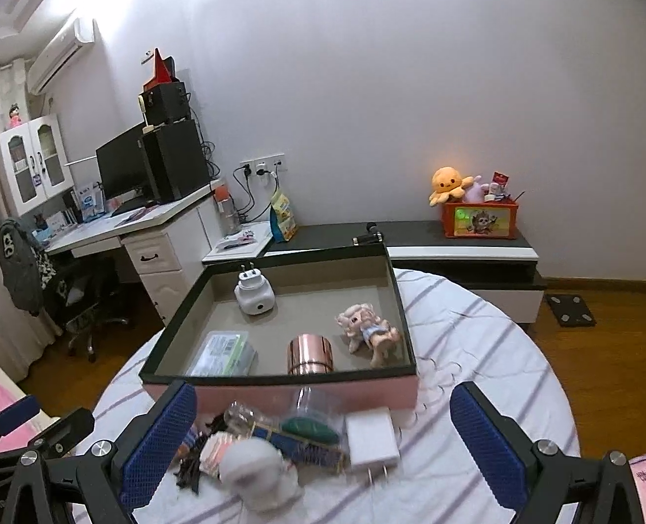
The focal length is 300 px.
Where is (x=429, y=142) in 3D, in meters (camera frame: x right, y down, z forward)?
(0.478, -0.554, 1.250)

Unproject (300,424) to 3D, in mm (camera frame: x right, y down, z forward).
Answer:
(-17, 122, 205)

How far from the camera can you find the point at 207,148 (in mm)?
1478

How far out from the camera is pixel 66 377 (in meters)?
1.331

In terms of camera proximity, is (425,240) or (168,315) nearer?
(425,240)

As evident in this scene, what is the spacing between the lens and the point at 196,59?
1.237 meters

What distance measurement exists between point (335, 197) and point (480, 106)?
2.757ft

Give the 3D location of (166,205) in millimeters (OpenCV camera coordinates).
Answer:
(-715, -278, 1253)

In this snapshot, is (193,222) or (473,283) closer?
(473,283)

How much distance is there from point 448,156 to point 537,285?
27.17 inches

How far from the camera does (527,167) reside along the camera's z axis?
1.164m

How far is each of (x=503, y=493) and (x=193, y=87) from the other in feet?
5.821

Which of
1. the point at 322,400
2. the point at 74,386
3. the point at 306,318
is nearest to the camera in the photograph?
the point at 322,400

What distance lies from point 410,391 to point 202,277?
13.44 inches

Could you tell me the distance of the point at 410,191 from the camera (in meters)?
1.378

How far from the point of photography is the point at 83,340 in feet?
5.479

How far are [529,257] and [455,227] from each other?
1.115 ft

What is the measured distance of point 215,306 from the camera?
0.451m

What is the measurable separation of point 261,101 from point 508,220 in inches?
49.03

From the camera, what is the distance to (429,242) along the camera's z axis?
120.9cm

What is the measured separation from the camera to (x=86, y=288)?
4.791ft

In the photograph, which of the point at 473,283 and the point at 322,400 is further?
the point at 473,283

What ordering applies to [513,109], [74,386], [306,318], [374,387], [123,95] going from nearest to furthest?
[374,387] < [306,318] < [513,109] < [74,386] < [123,95]
